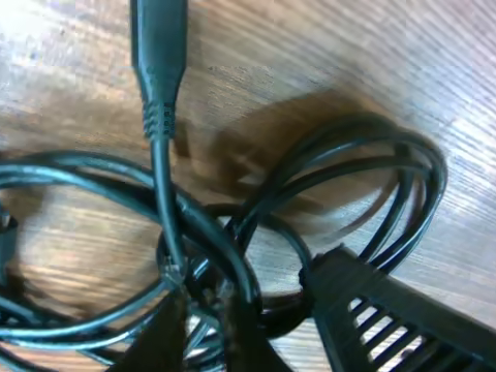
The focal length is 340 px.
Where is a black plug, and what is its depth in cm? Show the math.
Pixel: (158, 14)
Edge pixels: (134, 68), (184, 68)
Span in pixels = 184 − 134 = 50 px
Physical span ≈ 1.3 cm
Depth = focal length × physical span ÷ span in pixels = 340 × 1.3 ÷ 50 = 8.8 cm
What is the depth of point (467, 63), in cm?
13.6
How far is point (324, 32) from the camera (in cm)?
11.5
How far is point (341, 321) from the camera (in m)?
0.107
